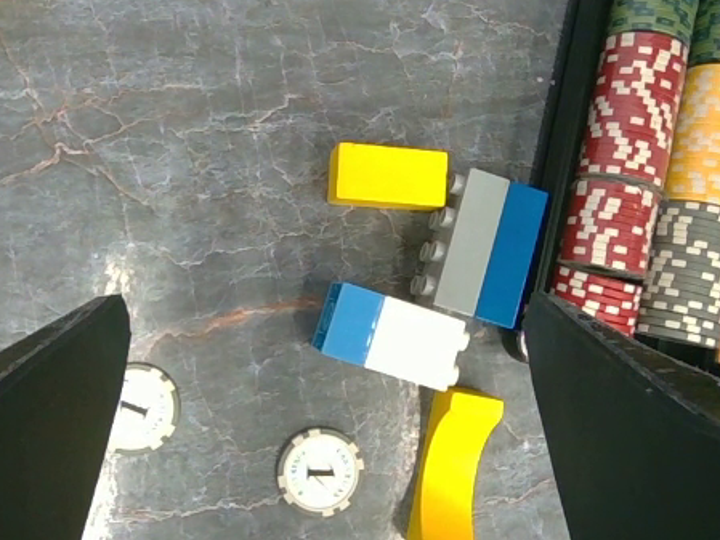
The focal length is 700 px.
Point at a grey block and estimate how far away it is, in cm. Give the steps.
Position in the image: (444, 287)
Endpoints: (439, 308), (480, 171)
Span in the image = √((480 − 439)² + (308 − 171)²) = 143 px
Physical span ≈ 6.3 cm
Distance from the camera = focal length × physical span ÷ span in the image = 700 × 6.3 ÷ 143 = 30.8 cm
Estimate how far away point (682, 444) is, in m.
0.08
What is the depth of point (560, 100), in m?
0.33
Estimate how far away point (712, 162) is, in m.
0.31
